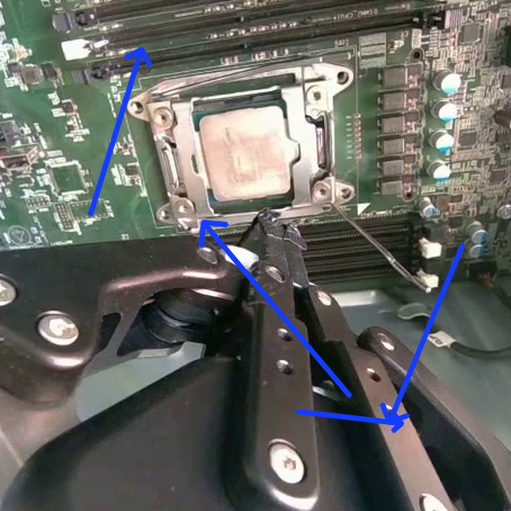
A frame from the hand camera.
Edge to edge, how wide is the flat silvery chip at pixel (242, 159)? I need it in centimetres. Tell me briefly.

Approximately 4.4 centimetres.

